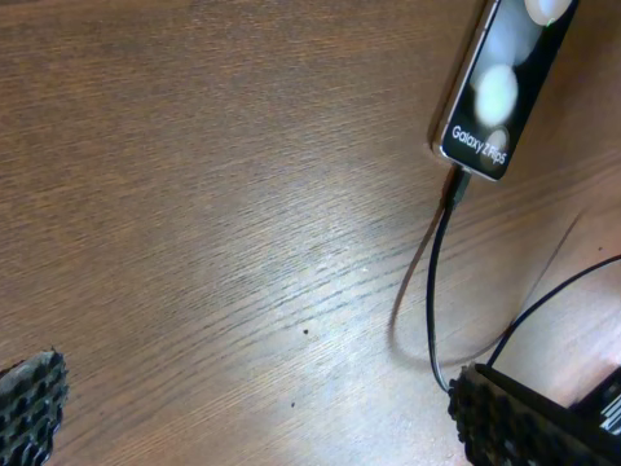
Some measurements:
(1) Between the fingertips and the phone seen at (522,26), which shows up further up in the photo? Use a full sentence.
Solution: In the photo, the phone seen at (522,26) appears further up.
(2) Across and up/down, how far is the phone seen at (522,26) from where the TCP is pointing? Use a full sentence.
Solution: To point right at the phone seen at (522,26), I need to shift 144 millimetres right and 74 millimetres up.
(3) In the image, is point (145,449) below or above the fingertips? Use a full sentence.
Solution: Point (145,449) appears below the fingertips in the image.
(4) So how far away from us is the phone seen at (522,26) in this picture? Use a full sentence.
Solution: The distance between the lens and the phone seen at (522,26) is 235 millimetres.
